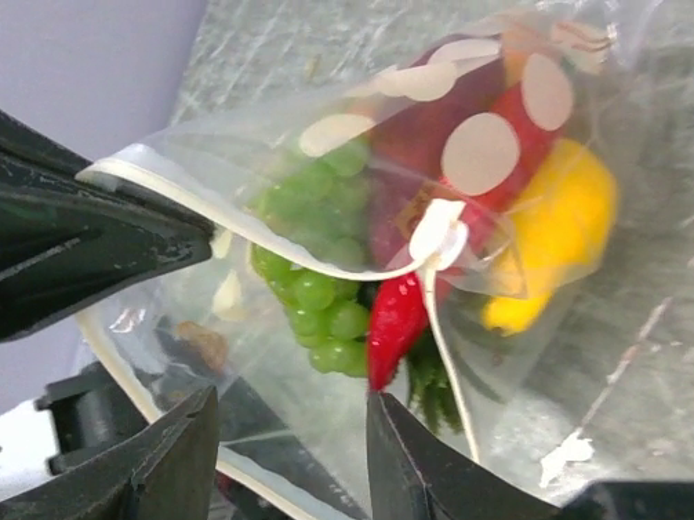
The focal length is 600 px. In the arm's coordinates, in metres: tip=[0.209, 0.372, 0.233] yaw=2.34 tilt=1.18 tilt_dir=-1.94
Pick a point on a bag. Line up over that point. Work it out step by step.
Bag: at (414, 193)
Going straight down, the gripper lands at: (615, 402)
Offset right in the picture ≈ -0.011 m
Offset up in the picture ≈ 0.073 m
Picture right, in the arm's axes = (cos(yaw), sin(yaw)) = (cos(2.34), sin(2.34)) = (-0.696, 0.718)
Picture up, in the arm's axes = (-sin(yaw), cos(yaw)) = (-0.718, -0.696)
Move = offset right * picture right + offset up * picture up = -0.011 * (-0.696, 0.718) + 0.073 * (-0.718, -0.696) = (-0.045, -0.059) m
Target = tip + move = (0.209, 0.372) + (-0.045, -0.059) = (0.164, 0.313) m
Length of the move = sqrt((-0.045)^2 + (-0.059)^2) = 0.074 m
Lined up before moving (within 0.02 m)? 0.074 >= 0.02, so no
